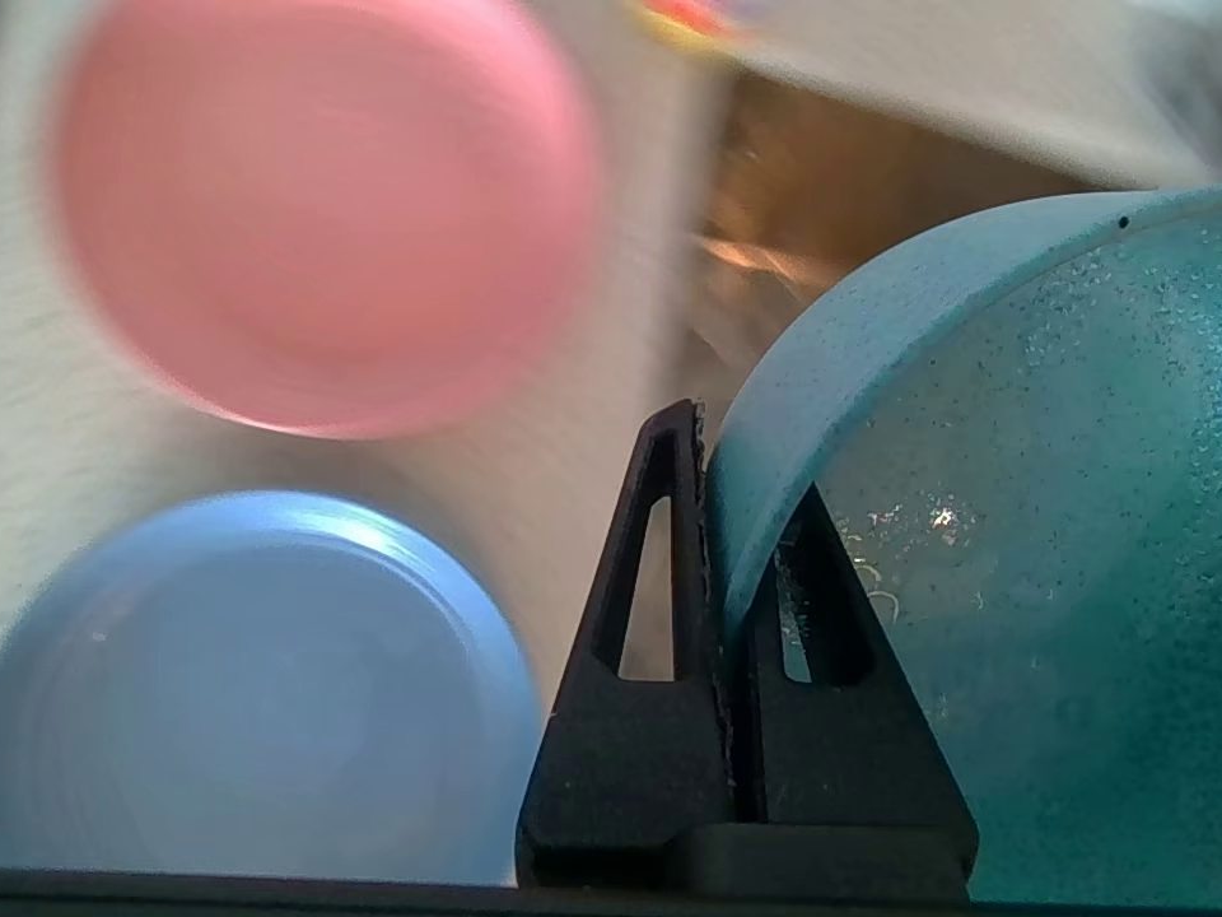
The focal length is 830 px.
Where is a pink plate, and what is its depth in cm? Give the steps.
Location: (317, 217)
Endpoints: (51, 219), (600, 219)
Size in pixels = 600 − 51 = 549 px
Real size ≈ 21.9 cm
Depth = focal length × real size ÷ size in pixels = 830 × 21.9 ÷ 549 = 33.1 cm
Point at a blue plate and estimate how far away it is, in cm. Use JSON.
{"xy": [242, 688], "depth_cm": 32.9}
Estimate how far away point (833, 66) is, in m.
0.413
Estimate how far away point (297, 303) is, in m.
0.345
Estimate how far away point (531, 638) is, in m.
0.353
